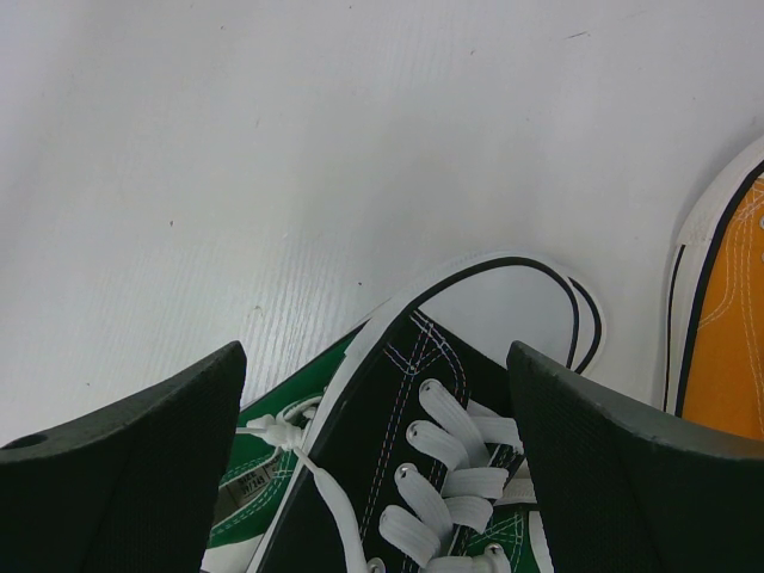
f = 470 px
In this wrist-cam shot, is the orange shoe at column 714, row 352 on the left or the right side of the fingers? Right
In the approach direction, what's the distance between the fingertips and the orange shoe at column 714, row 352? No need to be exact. About 4 cm
